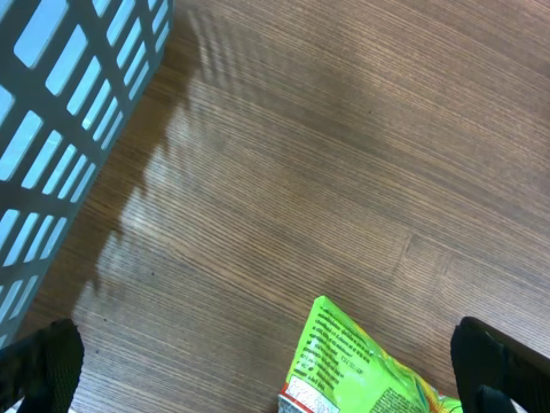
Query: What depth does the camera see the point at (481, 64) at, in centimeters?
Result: 32.8 centimeters
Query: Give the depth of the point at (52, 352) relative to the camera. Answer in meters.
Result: 0.082 meters
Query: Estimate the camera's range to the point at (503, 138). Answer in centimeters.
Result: 32.1 centimeters
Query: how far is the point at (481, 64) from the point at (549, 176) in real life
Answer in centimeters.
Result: 11.3 centimeters
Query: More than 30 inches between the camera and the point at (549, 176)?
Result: no
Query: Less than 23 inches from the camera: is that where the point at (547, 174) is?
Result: yes
